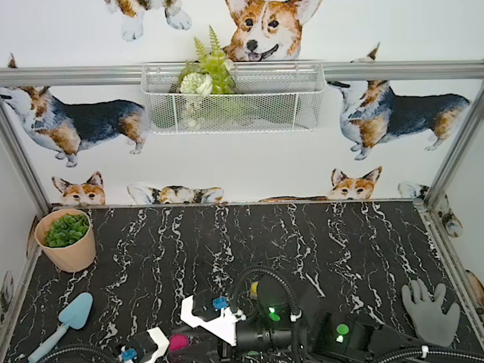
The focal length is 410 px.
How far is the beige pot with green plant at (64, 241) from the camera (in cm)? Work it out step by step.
Real size ≈ 16.9 cm
Endpoints: (60, 209), (69, 273)
Size in pixels = √((69 - 60)² + (273 - 209)²) = 65 px
Distance = focal length × real size / size in pixels = 410 × 16.9 / 65 = 106.6 cm
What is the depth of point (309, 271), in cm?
108.5
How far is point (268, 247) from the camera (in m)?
1.144
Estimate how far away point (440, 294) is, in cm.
101.1
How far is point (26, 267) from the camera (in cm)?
115.9
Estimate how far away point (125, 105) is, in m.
1.035
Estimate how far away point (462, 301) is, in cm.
104.3
